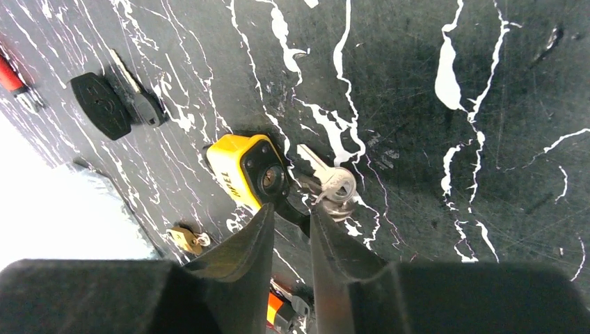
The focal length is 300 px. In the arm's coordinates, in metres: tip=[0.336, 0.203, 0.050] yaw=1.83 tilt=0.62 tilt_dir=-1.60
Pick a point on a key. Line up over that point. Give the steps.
Key: pixel (337, 177)
Spot straight below the gripper: (324, 172)
Error right in the picture ≈ 0.009 m
Error up in the picture ≈ 0.003 m
Picture right, in the arm's axes = (cos(yaw), sin(yaw)) = (cos(1.83), sin(1.83)) = (-0.256, 0.967)
Picture up, in the arm's axes = (-sin(yaw), cos(yaw)) = (-0.967, -0.256)
Move = error right · picture right + error up · picture up = 0.009 · (-0.256, 0.967) + 0.003 · (-0.967, -0.256) = (-0.005, 0.008) m
Target = tip + move = (0.336, 0.203) + (-0.005, 0.008) = (0.331, 0.211) m
Length of the move = √((-0.005)² + 0.008²) = 0.009 m
Lined up before the move (within 0.02 m)? 0.009 < 0.02, so yes
